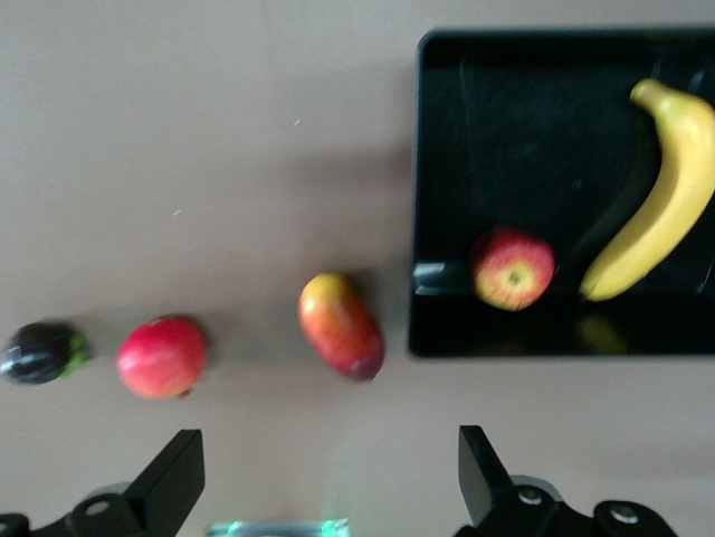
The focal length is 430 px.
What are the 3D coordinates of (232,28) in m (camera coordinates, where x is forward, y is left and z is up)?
(0.346, 0.103, 0.197)

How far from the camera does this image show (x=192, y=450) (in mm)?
140

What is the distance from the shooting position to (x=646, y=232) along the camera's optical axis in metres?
0.378

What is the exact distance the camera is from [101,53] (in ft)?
1.157

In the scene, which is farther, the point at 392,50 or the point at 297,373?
the point at 297,373

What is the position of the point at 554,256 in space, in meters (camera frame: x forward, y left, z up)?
(0.426, -0.191, 0.016)

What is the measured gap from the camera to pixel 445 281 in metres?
0.438

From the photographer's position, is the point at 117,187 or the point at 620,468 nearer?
the point at 117,187

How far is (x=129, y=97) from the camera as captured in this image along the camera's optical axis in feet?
1.206

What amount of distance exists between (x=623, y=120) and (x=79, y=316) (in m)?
0.566

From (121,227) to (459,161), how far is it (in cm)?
32.7

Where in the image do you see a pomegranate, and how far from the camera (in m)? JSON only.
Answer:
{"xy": [161, 356], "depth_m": 0.412}

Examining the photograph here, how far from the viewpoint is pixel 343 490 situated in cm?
57.0

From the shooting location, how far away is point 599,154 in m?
0.383

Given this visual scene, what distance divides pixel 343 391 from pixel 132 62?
0.382 meters

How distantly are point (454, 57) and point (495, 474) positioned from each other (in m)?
0.327

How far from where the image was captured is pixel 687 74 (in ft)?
1.161

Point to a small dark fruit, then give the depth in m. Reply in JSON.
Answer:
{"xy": [40, 351], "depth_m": 0.431}

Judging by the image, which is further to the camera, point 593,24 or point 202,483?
point 593,24
